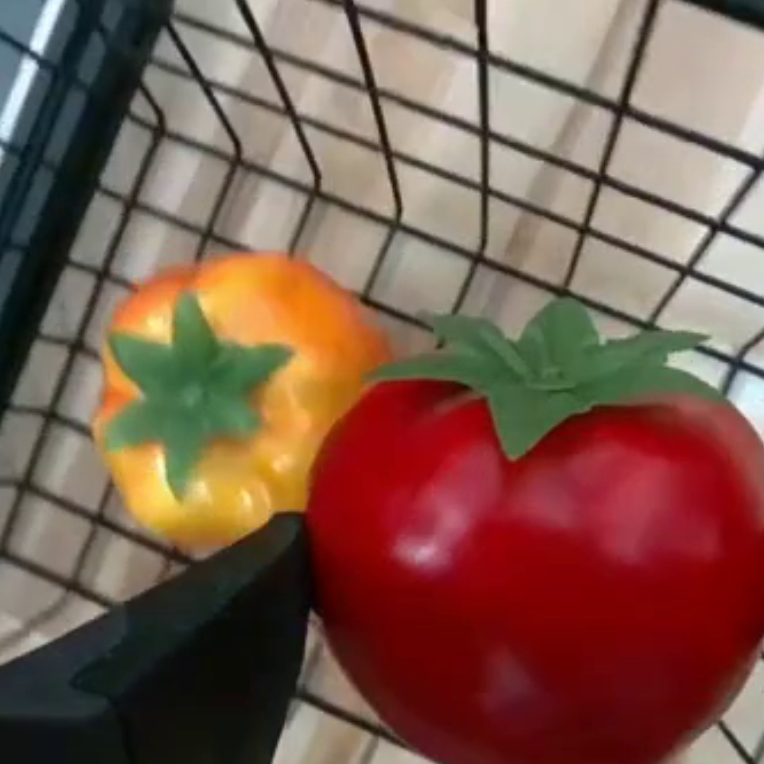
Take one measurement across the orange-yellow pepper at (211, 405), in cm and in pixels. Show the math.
Real size ≈ 7.4 cm
Edge pixels: (145, 523), (294, 260)
Apparent size = sqrt((294 - 145)^2 + (523 - 260)^2) = 302 px
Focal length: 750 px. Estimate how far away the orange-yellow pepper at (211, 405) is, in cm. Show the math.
Depth = focal length * real size / apparent size = 750 * 7.4 / 302 = 18.4 cm
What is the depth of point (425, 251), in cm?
23.3
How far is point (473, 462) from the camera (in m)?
0.09
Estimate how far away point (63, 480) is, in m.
0.25
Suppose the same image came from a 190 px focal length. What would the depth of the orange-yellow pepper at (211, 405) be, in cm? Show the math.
Depth = focal length * real size / apparent size = 190 * 7.4 / 302 = 4.7 cm
